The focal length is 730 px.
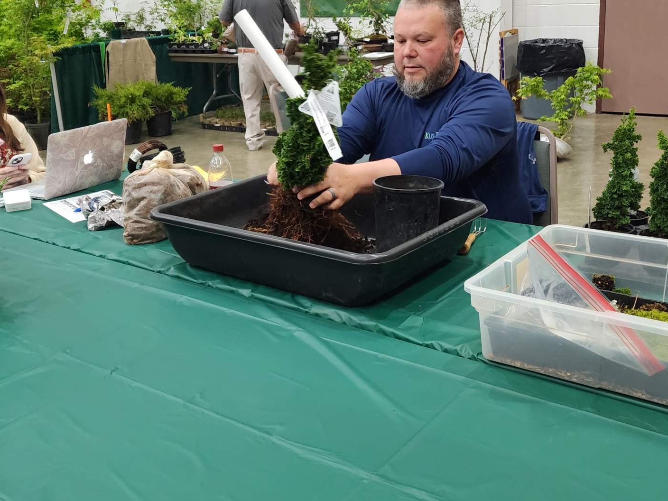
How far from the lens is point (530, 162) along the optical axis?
2190mm

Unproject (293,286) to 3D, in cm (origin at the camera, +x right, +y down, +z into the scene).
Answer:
(-8, 7, 147)

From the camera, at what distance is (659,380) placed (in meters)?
1.08

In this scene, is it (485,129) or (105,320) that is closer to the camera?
(105,320)

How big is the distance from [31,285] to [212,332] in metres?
0.51

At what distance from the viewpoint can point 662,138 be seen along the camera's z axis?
2132 millimetres

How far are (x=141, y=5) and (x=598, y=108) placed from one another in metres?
5.32

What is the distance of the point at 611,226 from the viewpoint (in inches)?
89.1

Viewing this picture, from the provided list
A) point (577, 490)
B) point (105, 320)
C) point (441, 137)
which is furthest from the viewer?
point (441, 137)

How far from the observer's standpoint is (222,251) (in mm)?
1540

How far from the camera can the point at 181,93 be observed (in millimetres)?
6577

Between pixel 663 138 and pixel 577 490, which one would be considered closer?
pixel 577 490

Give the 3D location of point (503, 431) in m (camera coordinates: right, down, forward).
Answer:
(0.23, 0.25, 1.04)

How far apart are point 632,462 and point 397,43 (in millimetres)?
1372

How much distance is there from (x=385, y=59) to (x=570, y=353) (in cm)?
498

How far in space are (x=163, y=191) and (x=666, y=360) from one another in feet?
3.93

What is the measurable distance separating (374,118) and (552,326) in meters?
1.18

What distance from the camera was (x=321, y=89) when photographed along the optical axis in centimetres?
134

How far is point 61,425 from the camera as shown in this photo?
1089mm

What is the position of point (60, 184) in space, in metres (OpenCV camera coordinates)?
(-0.85, -0.21, 2.24)

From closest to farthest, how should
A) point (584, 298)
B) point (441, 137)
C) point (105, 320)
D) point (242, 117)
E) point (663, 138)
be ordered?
point (584, 298) → point (105, 320) → point (441, 137) → point (663, 138) → point (242, 117)

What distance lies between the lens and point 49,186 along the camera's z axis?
7.32ft
